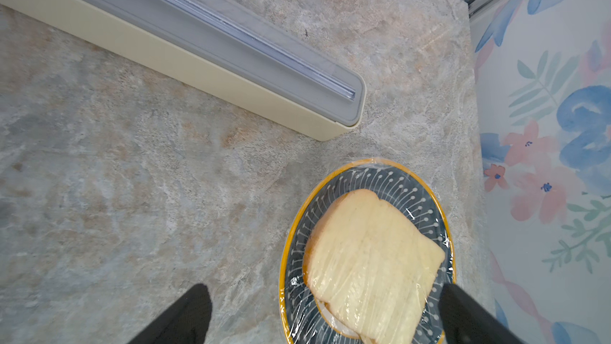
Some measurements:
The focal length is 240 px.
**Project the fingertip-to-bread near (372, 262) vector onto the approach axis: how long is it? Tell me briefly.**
Looks like 0.112 metres.

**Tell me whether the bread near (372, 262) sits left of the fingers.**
No

